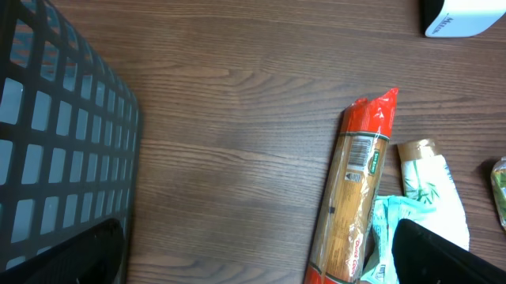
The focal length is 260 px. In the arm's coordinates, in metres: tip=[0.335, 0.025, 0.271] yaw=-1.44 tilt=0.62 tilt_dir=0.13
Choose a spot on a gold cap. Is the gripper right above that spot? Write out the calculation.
Gold cap: at (417, 149)
Going straight down, the gripper lands at: (253, 196)
Gap right in the picture ≈ 0.222 m
Gap up in the picture ≈ 0.067 m
Picture right, in the arm's axes = (cos(yaw), sin(yaw)) = (cos(-1.44), sin(-1.44)) = (0.130, -0.991)
Picture up, in the arm's axes = (-sin(yaw), cos(yaw)) = (0.991, 0.130)
Move = gap right × picture right + gap up × picture up = 0.222 × (0.130, -0.991) + 0.067 × (0.991, 0.130) = (0.095, -0.211) m
New position = tip + move = (0.335, 0.025) + (0.095, -0.211) = (0.430, -0.186) m
Length of the move = √(0.095² + (-0.211)²) = 0.231 m
Lined up (within 0.02 m)? 0.231 ≥ 0.02, so no
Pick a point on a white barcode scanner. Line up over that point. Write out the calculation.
White barcode scanner: at (455, 18)
Going straight down, the gripper lands at: (253, 196)
Gap right in the picture ≈ 0.280 m
Gap up in the picture ≈ 0.250 m
Picture right, in the arm's axes = (cos(yaw), sin(yaw)) = (cos(-1.44), sin(-1.44)) = (0.130, -0.991)
Picture up, in the arm's axes = (-sin(yaw), cos(yaw)) = (0.991, 0.130)
Move = gap right × picture right + gap up × picture up = 0.280 × (0.130, -0.991) + 0.250 × (0.991, 0.130) = (0.284, -0.245) m
New position = tip + move = (0.335, 0.025) + (0.284, -0.245) = (0.619, -0.220) m
Length of the move = √(0.284² + (-0.245)²) = 0.375 m
Lined up before the move (within 0.02 m)? 0.375 ≥ 0.02, so no
